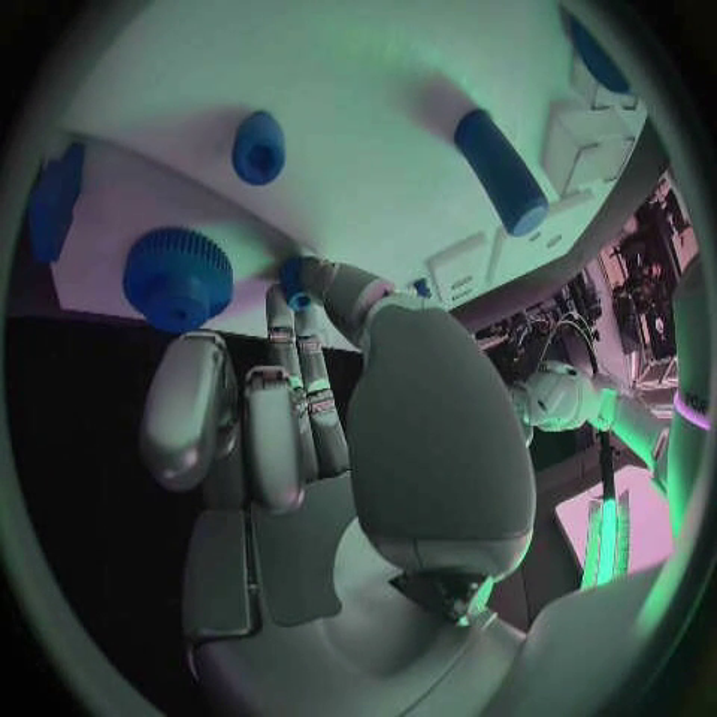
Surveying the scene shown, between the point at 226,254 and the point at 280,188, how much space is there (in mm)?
45

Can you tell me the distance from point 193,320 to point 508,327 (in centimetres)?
174.8

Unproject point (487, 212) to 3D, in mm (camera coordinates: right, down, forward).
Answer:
(94, -81, 109)

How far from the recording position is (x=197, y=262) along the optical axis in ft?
0.236

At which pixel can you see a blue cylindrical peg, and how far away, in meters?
[502,169], 0.042 meters

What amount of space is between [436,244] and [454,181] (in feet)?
0.195

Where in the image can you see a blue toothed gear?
(178, 275)

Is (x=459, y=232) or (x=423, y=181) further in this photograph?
(x=459, y=232)

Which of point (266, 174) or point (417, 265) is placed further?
point (417, 265)

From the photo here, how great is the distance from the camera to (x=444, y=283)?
182 mm

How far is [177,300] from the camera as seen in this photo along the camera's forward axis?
7.4 centimetres

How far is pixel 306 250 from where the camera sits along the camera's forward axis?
10.6 centimetres

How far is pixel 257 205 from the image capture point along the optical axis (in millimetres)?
68

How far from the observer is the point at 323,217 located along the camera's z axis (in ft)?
0.278

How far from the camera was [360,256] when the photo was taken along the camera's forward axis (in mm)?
124

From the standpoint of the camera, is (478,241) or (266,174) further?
(478,241)

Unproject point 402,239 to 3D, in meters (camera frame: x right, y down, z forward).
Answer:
(0.032, -0.061, 0.120)

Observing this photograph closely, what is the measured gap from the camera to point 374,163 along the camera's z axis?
0.202ft

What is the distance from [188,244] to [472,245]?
184 mm
